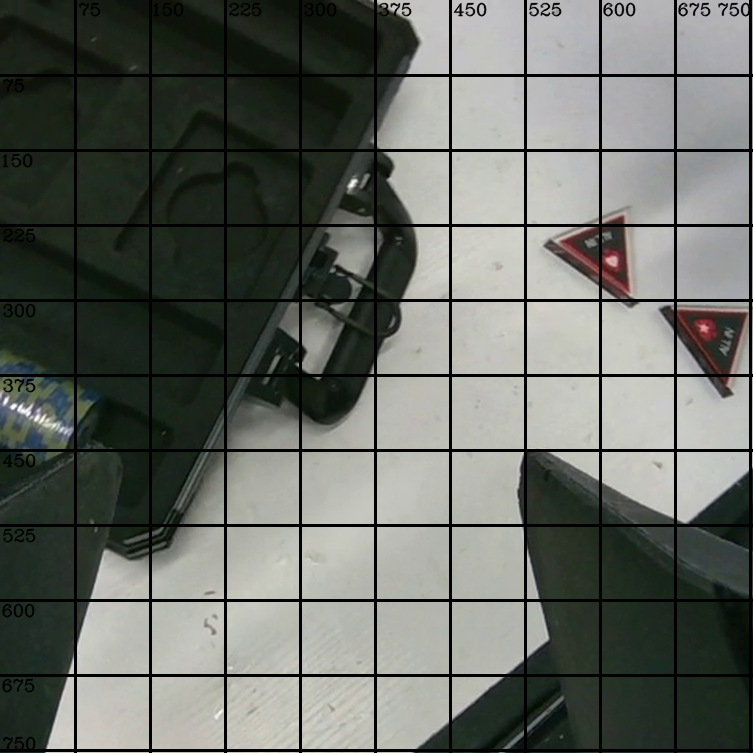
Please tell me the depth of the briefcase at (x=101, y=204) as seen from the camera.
0.323 meters
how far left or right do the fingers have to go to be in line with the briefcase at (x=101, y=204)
Left 0.110 meters
